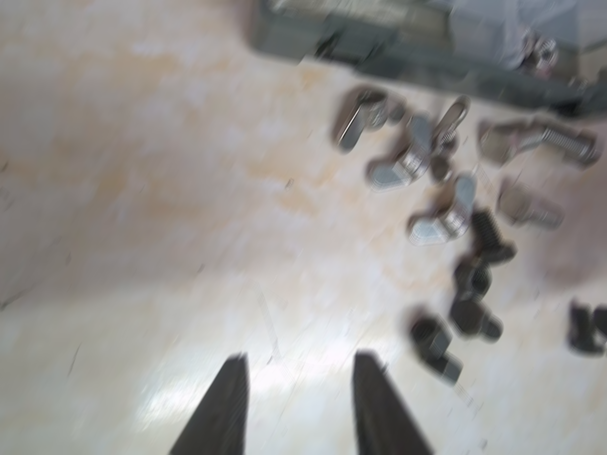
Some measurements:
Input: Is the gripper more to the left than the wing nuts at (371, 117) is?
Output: yes
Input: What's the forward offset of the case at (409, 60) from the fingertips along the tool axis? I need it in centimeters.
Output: Roughly 13 centimeters.
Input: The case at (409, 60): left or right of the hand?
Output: Right.
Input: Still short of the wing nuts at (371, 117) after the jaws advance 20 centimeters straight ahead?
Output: no
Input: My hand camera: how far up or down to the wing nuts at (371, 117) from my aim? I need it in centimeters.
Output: Roughly 3 centimeters up.
